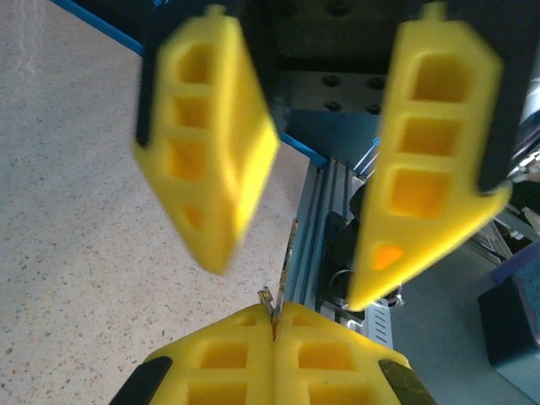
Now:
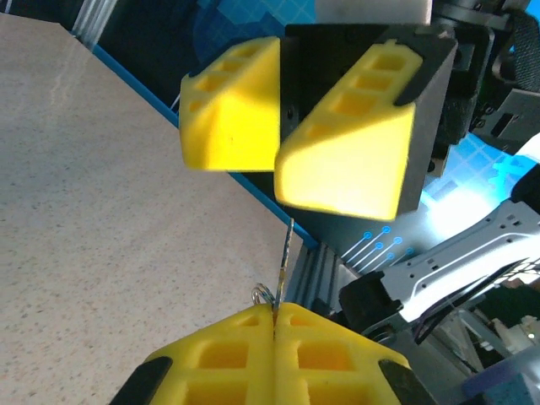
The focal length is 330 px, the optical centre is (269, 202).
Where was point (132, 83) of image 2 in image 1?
[96, 24]
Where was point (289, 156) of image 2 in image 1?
moved
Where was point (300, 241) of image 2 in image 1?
[307, 160]
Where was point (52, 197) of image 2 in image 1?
[30, 151]
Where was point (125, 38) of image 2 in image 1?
out of view
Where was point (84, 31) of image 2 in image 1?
out of view
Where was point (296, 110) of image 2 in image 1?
moved
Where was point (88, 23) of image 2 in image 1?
out of view
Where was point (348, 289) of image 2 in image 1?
[357, 198]
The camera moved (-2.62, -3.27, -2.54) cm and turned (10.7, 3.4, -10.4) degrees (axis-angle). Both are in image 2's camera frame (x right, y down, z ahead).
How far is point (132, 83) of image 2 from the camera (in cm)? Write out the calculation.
Same point in image 1: (96, 24)
Lens distortion: small
Corrected for the turn = (96, 24) rotated by (-10.7, -3.4, 10.4) degrees = (115, 66)
Disparity in x = 115 - 132 = -17 px
Pixels from centre = 115 - 269 = -154 px
Depth = (focal length · move right - pixels from centre · move ahead) / disparity = (330 · (-2.62) - (-154) · (-2.54)) / (-17) = (-864.6 - 391.16) / (-17) = -1255.76 / (-17) = 73.9 cm
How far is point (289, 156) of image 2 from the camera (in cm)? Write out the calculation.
Same point in image 1: it moved, so can't triangulate
Depth by eye ≈ 8.2 cm
